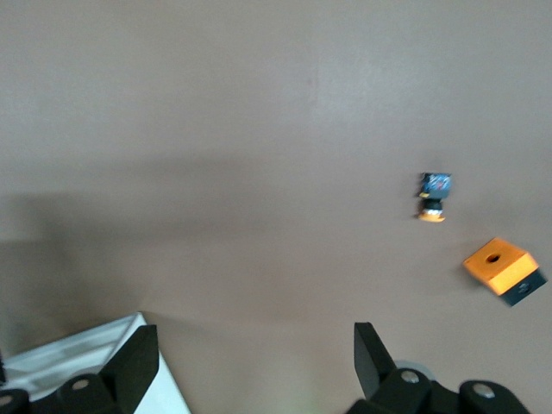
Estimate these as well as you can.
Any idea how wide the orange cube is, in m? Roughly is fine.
approx. 0.08 m

